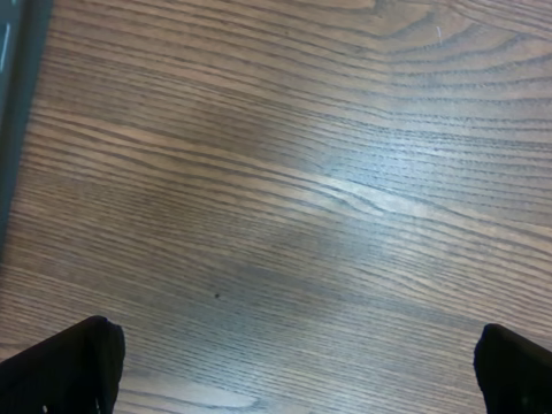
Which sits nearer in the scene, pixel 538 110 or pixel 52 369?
pixel 52 369

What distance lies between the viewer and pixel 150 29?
0.824 ft

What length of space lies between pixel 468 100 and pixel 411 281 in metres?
0.13

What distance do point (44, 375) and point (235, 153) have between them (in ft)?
0.64

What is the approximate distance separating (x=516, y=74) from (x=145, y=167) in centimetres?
25.7

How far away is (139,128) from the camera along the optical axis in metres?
0.26

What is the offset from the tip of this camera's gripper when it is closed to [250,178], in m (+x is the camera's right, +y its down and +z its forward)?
(-0.021, -0.053, 0.159)

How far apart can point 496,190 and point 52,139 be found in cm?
30.3

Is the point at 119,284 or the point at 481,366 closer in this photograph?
the point at 481,366

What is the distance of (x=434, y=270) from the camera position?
25.1cm

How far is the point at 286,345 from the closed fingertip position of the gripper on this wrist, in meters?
0.18

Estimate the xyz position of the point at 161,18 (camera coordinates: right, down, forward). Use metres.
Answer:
(-0.075, -0.124, 0.250)

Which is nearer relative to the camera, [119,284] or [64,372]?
[64,372]

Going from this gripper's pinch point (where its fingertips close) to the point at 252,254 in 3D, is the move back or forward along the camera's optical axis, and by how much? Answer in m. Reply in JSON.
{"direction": "forward", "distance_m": 0.162}

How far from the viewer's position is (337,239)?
253 mm

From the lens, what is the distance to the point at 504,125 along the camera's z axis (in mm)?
242

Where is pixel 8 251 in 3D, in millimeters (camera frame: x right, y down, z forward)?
(-185, 31, 267)

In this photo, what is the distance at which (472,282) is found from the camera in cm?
25.0

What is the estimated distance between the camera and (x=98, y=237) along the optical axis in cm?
26.3

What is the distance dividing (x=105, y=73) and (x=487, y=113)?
257mm

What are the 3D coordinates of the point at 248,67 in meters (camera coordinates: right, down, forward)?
(-0.018, -0.093, 0.249)

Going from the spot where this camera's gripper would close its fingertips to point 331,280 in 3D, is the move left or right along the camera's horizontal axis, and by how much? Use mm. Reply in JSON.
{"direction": "right", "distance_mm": 34}

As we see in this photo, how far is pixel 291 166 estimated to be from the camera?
0.826ft

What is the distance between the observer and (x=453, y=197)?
24.7 cm

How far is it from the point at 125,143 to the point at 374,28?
183 mm
